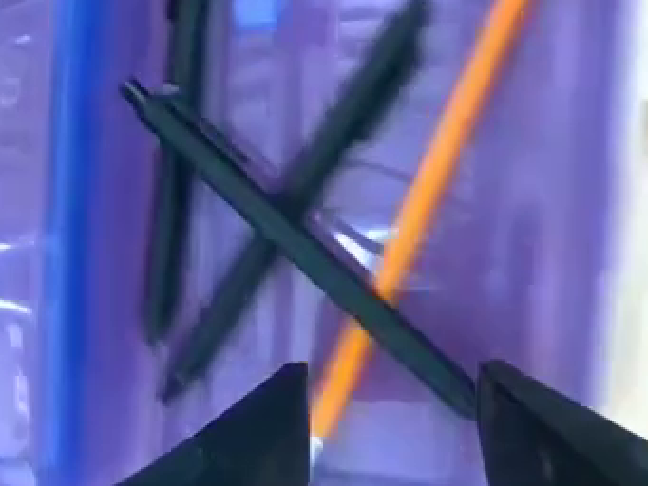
Input: Which object has less sideways clearance from the picture's left border, the orange pencil at <504, 19> or the black pen at <352, 118>?
Output: the black pen
Input: Relative to the orange pencil at <504, 19>, is the camera's pointing error a rightward one?
Output: no
